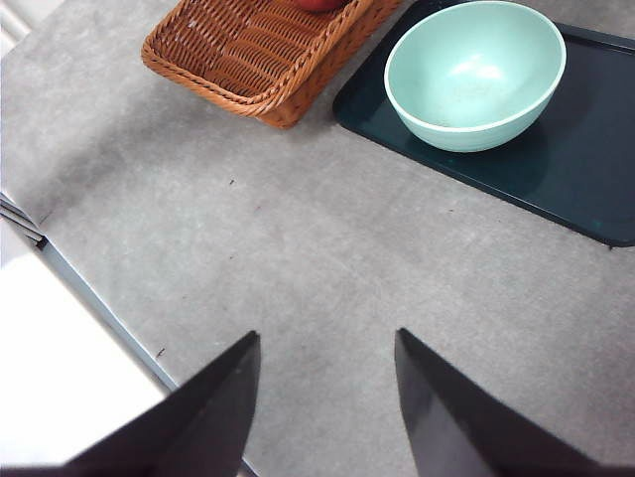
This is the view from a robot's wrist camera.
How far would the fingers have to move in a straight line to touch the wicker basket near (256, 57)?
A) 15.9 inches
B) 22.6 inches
A
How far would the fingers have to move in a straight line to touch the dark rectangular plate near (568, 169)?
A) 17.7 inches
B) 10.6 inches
B
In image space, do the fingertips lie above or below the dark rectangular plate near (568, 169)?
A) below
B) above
A
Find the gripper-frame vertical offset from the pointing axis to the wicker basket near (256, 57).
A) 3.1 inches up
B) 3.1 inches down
A
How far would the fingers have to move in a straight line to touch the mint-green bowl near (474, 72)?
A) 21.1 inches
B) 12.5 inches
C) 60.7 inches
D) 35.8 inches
B
